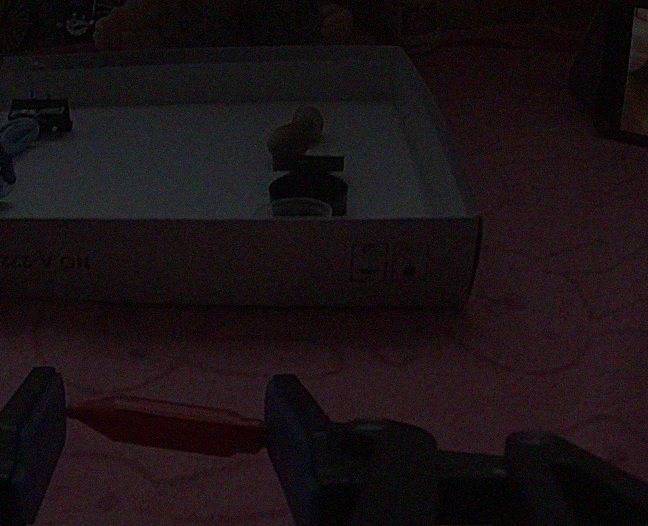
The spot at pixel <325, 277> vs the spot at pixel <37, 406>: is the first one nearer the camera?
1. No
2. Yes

1. No

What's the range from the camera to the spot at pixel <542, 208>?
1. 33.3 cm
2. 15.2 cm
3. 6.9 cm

1. 33.3 cm

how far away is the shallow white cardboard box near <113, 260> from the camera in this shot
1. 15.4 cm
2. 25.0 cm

2. 25.0 cm

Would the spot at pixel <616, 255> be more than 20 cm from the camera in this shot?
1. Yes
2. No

1. Yes

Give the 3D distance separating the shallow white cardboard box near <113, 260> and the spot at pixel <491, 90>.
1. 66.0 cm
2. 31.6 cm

2. 31.6 cm

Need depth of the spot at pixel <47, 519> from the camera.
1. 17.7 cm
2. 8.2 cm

1. 17.7 cm

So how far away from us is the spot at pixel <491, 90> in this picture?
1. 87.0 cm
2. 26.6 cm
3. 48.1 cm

3. 48.1 cm

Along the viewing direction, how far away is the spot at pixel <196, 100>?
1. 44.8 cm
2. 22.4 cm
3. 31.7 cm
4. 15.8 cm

1. 44.8 cm

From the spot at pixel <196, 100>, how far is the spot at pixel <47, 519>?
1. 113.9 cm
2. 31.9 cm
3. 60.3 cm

2. 31.9 cm

